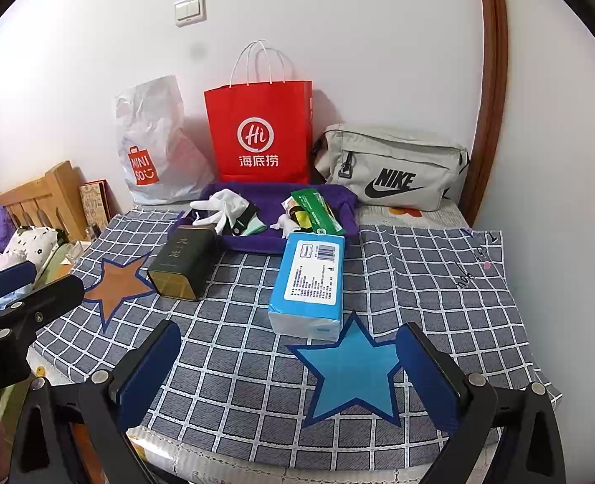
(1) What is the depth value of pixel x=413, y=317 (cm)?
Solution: Looks like 33.7 centimeters.
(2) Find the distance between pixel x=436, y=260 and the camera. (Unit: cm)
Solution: Close to 44.0 centimeters.
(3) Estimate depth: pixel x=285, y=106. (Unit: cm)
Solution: 49.7 centimeters or so.
